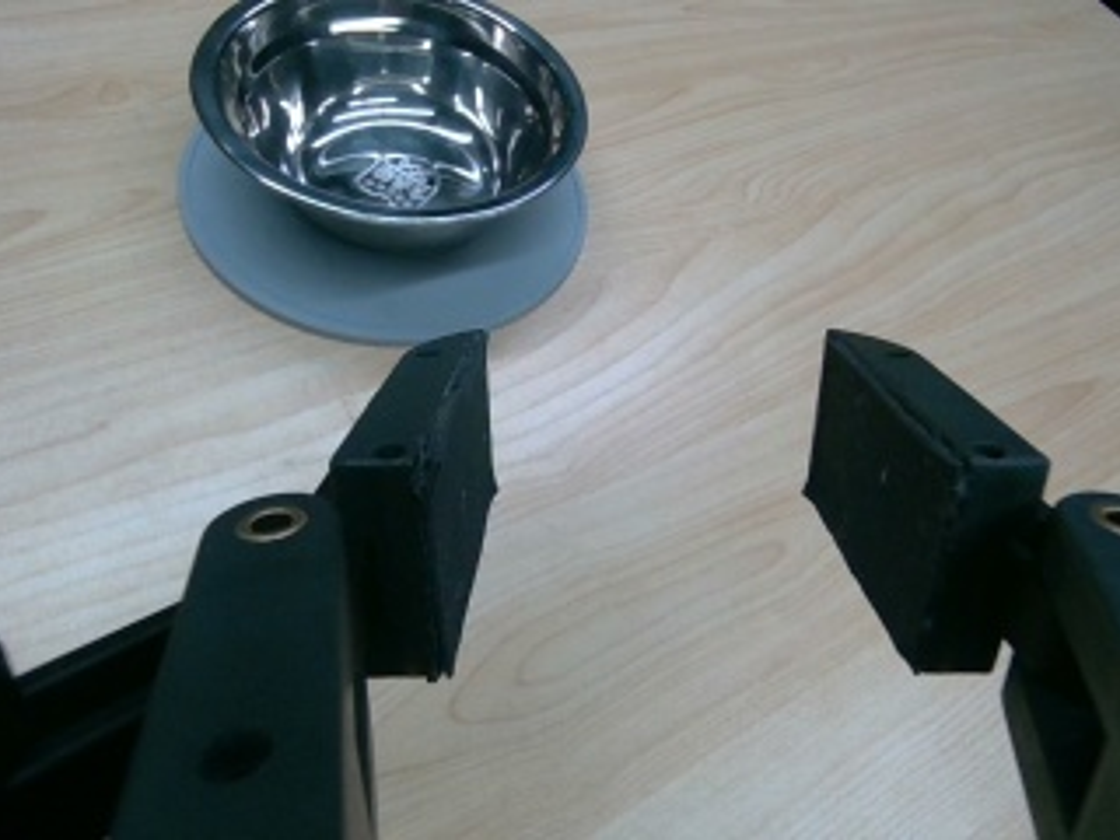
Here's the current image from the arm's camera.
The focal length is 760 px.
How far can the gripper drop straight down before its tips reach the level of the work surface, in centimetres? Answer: 14.7 centimeters
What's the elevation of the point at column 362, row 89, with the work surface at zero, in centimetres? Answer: 2.1 centimeters
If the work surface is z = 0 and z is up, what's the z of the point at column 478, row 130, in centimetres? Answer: 1.6 centimeters
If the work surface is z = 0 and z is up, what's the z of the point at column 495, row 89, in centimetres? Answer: 3.2 centimeters
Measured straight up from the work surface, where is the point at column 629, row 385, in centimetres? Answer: 0.0 centimeters
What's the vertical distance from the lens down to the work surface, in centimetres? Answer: 23.3 centimeters
